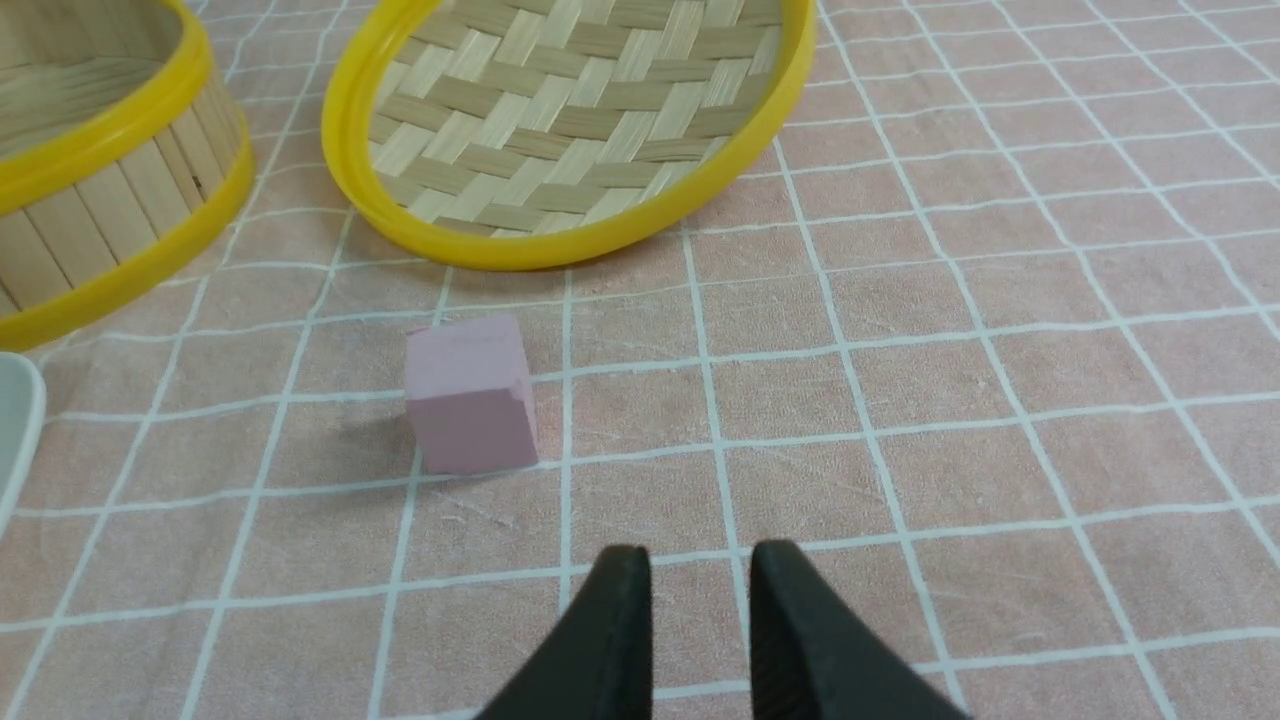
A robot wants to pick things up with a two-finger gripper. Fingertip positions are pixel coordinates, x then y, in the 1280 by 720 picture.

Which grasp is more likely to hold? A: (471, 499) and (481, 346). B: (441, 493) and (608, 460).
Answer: A

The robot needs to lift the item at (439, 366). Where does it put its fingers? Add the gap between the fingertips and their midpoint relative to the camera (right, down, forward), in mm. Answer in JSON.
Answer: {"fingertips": [[390, 431], [568, 401]], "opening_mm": 57, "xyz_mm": [-57, 13, 290]}

